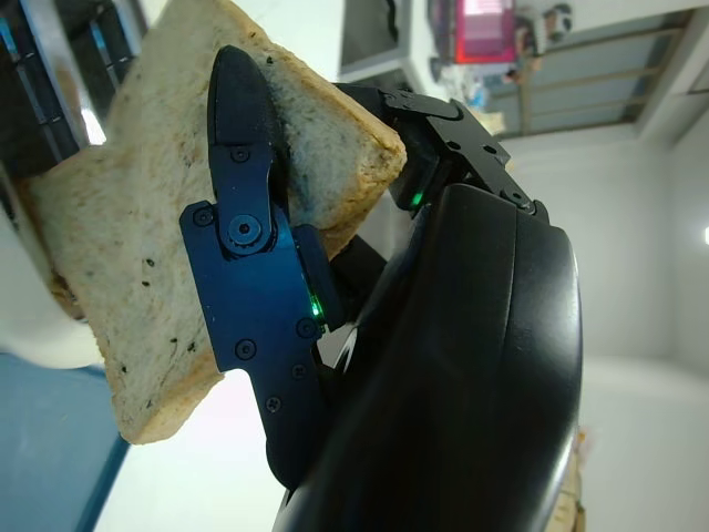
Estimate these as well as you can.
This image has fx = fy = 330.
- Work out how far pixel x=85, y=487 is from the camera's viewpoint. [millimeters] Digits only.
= 278
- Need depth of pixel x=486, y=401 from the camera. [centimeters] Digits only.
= 5.3
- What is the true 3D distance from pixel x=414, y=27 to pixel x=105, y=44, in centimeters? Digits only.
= 121.8
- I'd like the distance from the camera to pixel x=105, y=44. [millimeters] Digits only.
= 166
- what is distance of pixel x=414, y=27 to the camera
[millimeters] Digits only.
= 1115
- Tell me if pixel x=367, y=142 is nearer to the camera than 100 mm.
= Yes
